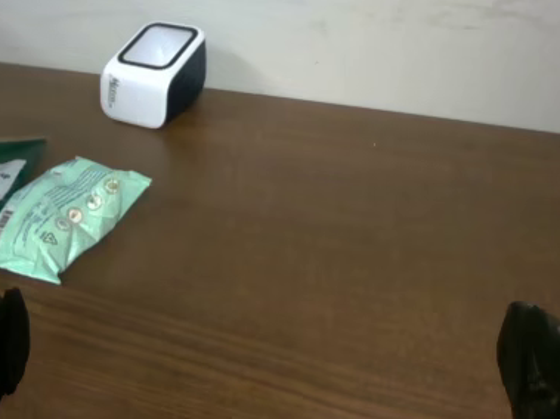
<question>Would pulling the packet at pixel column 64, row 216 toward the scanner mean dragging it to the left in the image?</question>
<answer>no</answer>
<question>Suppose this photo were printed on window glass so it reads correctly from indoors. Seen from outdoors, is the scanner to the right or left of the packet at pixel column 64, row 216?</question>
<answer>left</answer>
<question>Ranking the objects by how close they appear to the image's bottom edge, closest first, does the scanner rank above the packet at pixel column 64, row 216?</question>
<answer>no</answer>
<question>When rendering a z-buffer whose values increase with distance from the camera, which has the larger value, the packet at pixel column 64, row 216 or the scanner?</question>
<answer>the scanner</answer>
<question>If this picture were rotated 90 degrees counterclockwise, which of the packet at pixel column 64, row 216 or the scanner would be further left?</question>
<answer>the scanner</answer>
